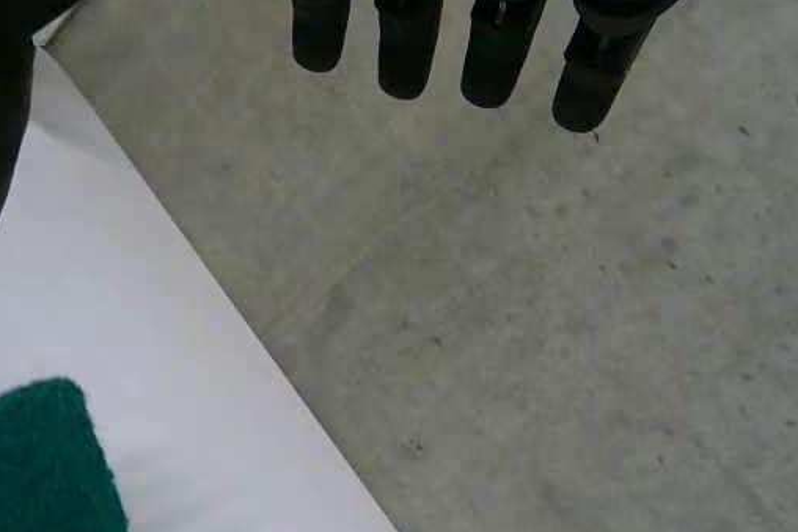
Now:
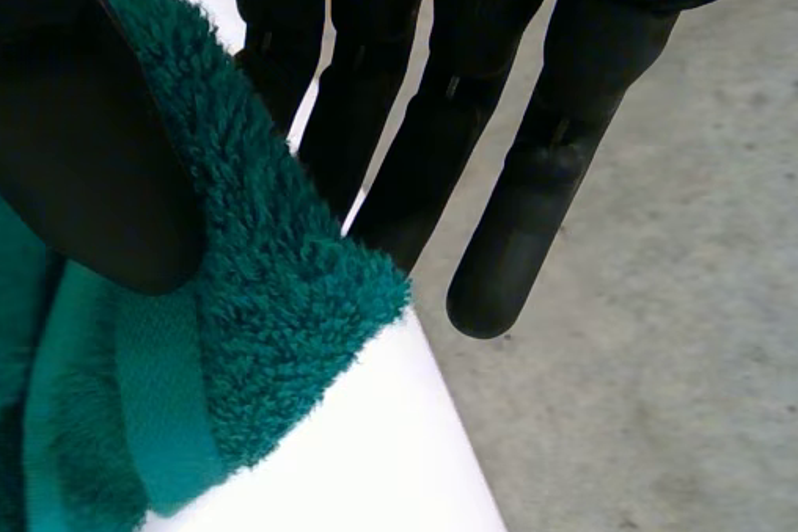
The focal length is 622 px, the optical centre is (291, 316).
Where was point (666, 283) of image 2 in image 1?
[534, 373]
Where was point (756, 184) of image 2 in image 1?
[578, 278]
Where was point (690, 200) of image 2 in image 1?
[532, 300]
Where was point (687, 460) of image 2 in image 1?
[594, 523]
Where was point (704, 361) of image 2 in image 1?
[583, 434]
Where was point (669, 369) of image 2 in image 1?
[558, 447]
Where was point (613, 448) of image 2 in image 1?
[533, 526]
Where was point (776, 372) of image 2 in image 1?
[639, 431]
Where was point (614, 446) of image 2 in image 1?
[533, 524]
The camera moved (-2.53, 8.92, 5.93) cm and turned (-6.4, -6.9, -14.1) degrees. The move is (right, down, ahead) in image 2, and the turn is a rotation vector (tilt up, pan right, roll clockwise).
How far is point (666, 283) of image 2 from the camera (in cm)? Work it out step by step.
In image 1: (534, 373)
Lens distortion: small
Without the rotation = (534, 373) rotated by (6.4, 6.9, 14.1) degrees = (607, 375)
Parallax in y = 375 - 283 = 92 px
Pixels from centre = 375 - 316 = 59 px
Depth = (focal length × move down - pixels from centre × move ahead) / parallax = (622 × 8.92 - 59 × 5.93) / 92 = (5548.24 - 349.87) / 92 = 5198.37 / 92 = 56.5 cm
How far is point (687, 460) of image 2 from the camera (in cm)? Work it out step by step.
In image 1: (594, 523)
Lens distortion: small
Without the rotation = (594, 523) rotated by (6.4, 6.9, 14.1) degrees = (624, 537)
Parallax in y = 537 - 460 = 77 px
Pixels from centre = 537 - 316 = 221 px
Depth = (focal length × move down - pixels from centre × move ahead) / parallax = (622 × 8.92 - 221 × 5.93) / 77 = (5548.24 - 1310.53) / 77 = 4237.71 / 77 = 55.0 cm
